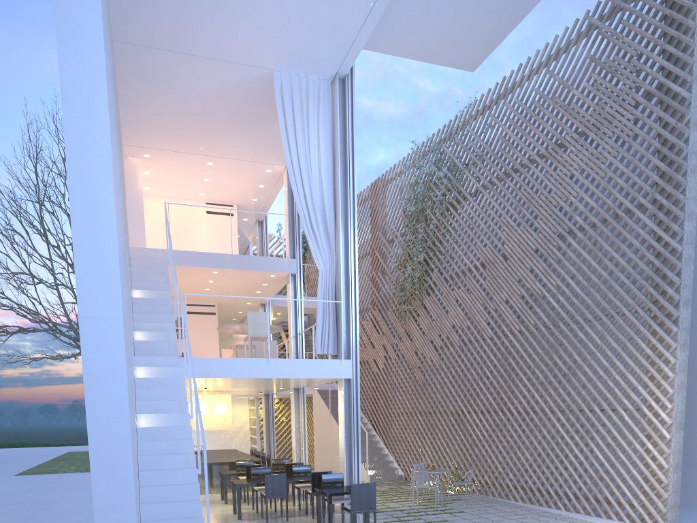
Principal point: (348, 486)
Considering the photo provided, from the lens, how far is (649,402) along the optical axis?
429 centimetres

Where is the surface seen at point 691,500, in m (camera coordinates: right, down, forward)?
(3.15, 0.12, 5.14)

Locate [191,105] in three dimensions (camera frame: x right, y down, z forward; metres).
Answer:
(-1.44, -3.48, 5.12)

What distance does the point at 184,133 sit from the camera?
5615mm

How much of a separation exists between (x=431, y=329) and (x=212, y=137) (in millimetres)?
3101

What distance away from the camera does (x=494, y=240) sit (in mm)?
5686

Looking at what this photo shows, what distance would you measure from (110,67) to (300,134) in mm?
1833

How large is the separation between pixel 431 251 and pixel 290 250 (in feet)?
5.63

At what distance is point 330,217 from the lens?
490cm

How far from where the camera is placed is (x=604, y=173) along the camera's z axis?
450 cm

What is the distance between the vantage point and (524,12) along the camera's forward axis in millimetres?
4312

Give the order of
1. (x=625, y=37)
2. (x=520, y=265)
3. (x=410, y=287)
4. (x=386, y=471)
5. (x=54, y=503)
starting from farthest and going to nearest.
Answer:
(x=386, y=471) > (x=410, y=287) > (x=54, y=503) > (x=520, y=265) > (x=625, y=37)

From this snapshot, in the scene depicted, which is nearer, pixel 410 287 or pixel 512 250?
pixel 512 250

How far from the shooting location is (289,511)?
532 centimetres

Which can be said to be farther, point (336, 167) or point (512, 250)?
point (512, 250)

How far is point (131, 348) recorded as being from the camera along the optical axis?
12.4 feet

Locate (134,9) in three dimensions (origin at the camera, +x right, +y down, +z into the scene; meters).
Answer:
(-1.49, -3.32, 3.90)

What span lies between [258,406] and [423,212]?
193 inches

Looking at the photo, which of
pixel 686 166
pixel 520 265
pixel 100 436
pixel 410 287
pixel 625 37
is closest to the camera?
pixel 100 436

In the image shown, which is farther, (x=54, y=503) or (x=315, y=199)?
(x=54, y=503)

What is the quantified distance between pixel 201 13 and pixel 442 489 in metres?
4.77

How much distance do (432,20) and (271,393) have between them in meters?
5.04

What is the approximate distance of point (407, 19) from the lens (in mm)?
4362
